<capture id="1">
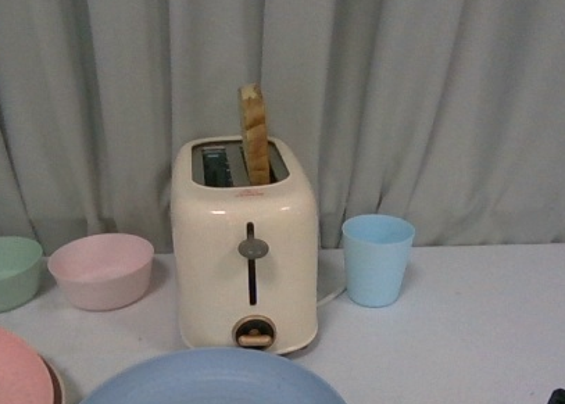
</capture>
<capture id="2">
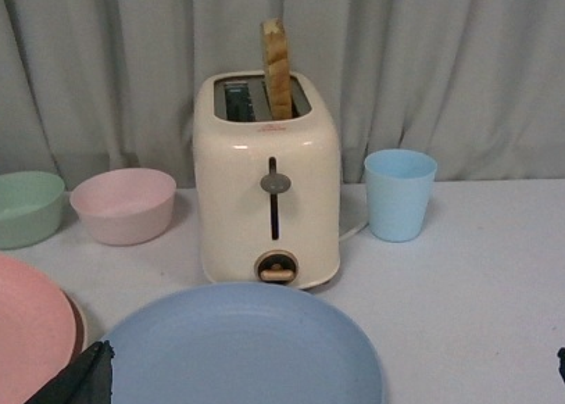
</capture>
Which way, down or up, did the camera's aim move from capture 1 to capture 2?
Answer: down
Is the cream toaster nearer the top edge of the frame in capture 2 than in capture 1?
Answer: yes
